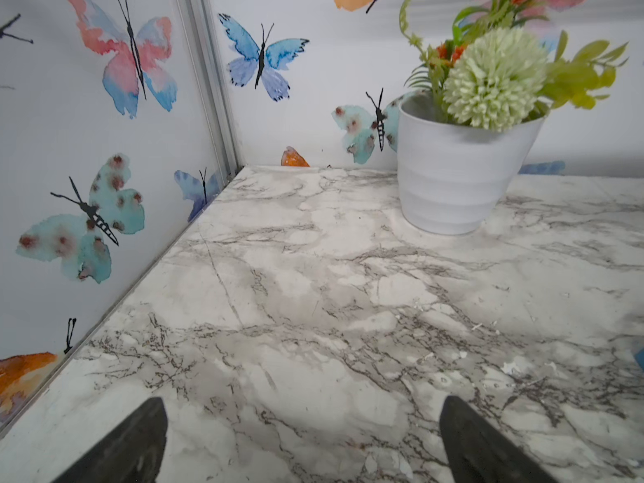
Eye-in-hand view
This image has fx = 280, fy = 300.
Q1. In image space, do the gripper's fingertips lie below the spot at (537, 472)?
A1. No

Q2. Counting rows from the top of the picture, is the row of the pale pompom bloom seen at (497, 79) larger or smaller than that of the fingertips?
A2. Smaller

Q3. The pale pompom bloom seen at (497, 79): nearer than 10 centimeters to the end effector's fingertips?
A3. No

